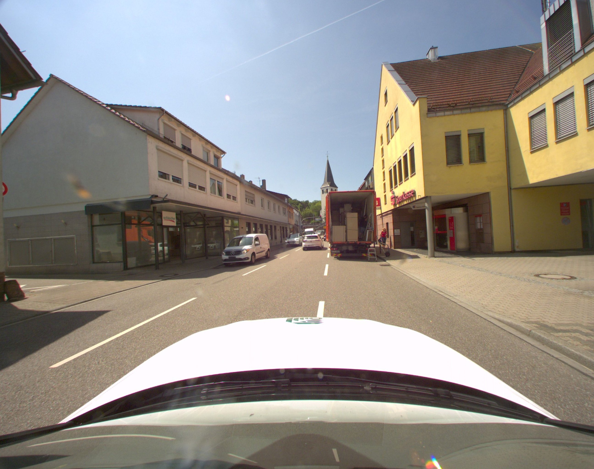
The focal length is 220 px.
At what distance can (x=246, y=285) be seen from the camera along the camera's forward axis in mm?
6865

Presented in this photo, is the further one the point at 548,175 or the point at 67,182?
the point at 67,182

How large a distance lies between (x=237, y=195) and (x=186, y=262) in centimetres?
825

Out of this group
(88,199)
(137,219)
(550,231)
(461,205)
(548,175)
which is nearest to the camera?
(548,175)

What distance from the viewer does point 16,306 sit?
19.3ft

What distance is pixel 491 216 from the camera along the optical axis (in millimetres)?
10782

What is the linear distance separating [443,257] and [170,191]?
15.0 meters

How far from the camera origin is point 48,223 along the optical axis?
12.4 metres

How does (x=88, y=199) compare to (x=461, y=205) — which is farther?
(x=461, y=205)

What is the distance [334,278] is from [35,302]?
28.1 ft

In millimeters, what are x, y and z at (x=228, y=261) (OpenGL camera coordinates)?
(-4214, -1642, -12855)

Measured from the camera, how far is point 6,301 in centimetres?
622

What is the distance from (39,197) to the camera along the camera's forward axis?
1249 centimetres

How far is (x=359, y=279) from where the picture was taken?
7.33m

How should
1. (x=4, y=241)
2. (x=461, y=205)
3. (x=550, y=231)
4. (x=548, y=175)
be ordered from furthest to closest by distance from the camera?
(x=461, y=205), (x=550, y=231), (x=548, y=175), (x=4, y=241)

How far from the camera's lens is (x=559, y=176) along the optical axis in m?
8.67

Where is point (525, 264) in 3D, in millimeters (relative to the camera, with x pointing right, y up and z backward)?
(8007, -1099, -7934)

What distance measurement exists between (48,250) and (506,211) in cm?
2421

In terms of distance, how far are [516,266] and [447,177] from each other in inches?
204

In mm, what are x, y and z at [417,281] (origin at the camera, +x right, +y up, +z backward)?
(3616, -1465, -6896)

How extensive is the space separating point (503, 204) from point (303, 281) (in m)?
10.7

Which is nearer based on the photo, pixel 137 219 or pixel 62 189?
pixel 62 189

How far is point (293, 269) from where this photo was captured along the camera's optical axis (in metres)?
9.55
